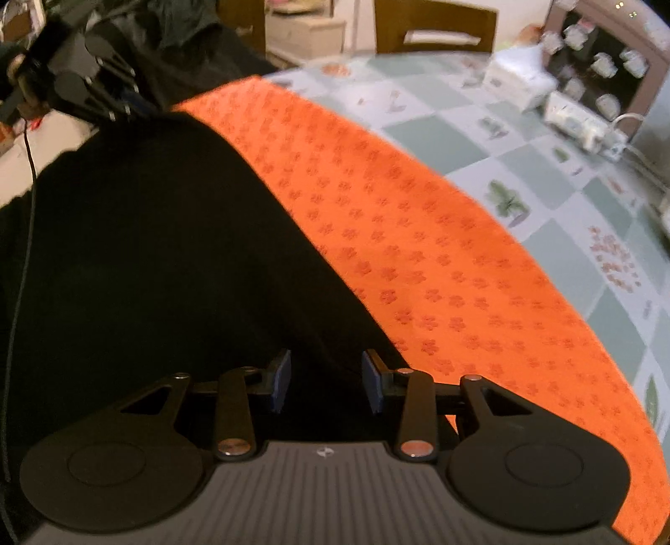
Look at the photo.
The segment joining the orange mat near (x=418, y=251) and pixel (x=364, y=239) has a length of 44 millimetres.
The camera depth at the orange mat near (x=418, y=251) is 233 millimetres.
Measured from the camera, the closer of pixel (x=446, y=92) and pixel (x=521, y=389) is pixel (x=521, y=389).
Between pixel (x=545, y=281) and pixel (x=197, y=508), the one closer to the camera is pixel (x=197, y=508).
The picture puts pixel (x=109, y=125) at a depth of 230 millimetres.
